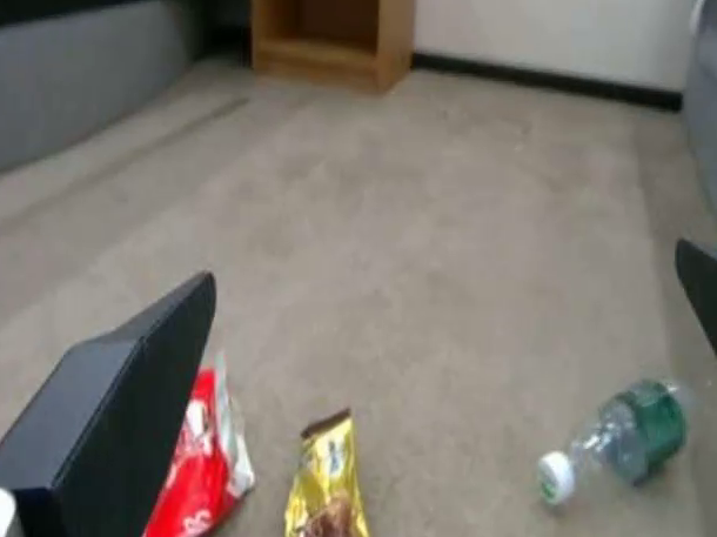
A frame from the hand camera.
Query: camera to the point at 18,320 distance pls
Answer in m.
Result: 0.725 m.
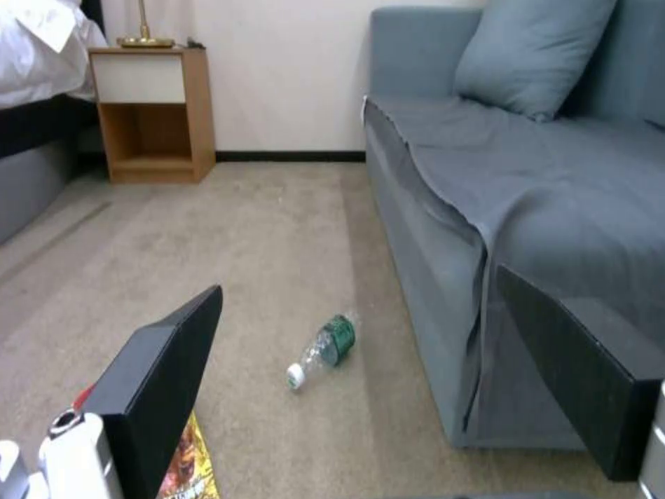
Query: camera to the point at 302,202 distance pls
Answer in m.
Result: 1.413 m.
